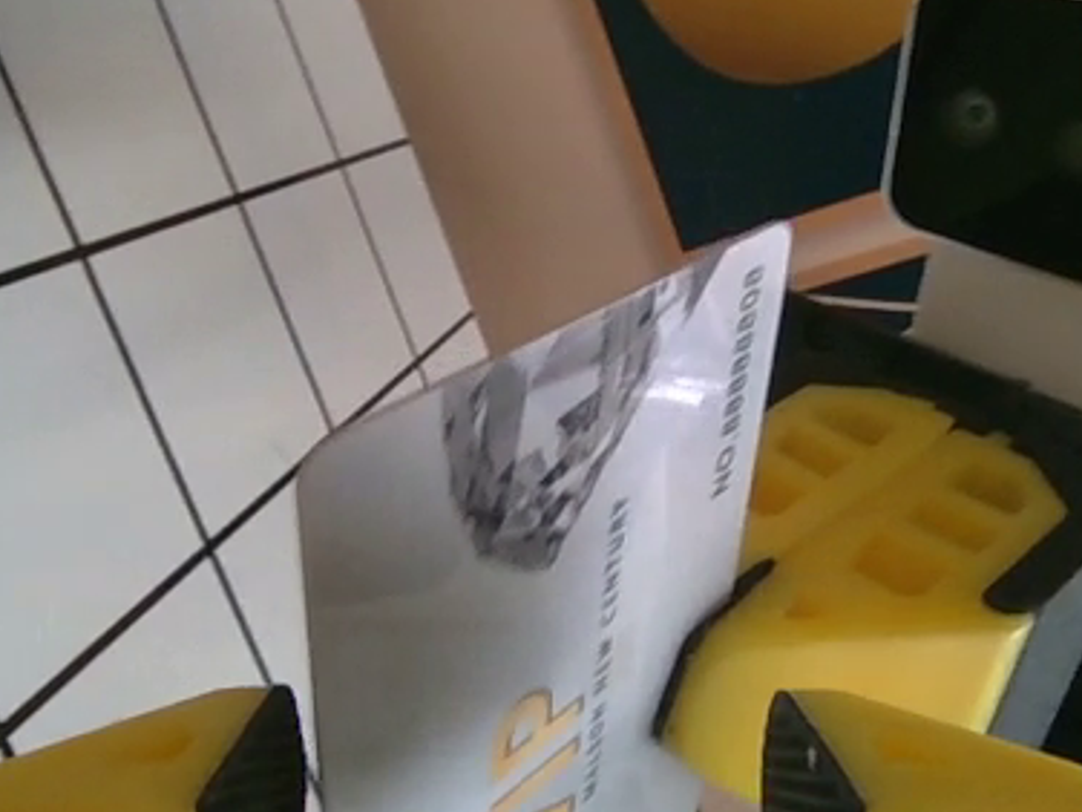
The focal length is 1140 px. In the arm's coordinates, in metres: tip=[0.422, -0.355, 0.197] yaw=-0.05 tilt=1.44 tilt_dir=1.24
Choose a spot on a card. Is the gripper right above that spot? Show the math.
Card: pixel (551, 611)
Spot straight below the gripper: (491, 750)
Error right in the image ≈ -0.004 m
Error up in the image ≈ 0.009 m
Image right, in the arm's axes = (cos(yaw), sin(yaw)) = (cos(-0.05), sin(-0.05)) = (0.999, -0.050)
Image up, in the arm's axes = (-sin(yaw), cos(yaw)) = (0.050, 0.999)
Move = error right × image right + error up × image up = -0.004 × (0.999, -0.050) + 0.009 × (0.050, 0.999) = (-0.004, 0.009) m
New position = tip + move = (0.422, -0.355) + (-0.004, 0.009) = (0.418, -0.346) m
Distance to move = √((-0.004)² + 0.009²) = 0.010 m
Lined up (within 0.02 m)? 0.010 < 0.02, so yes
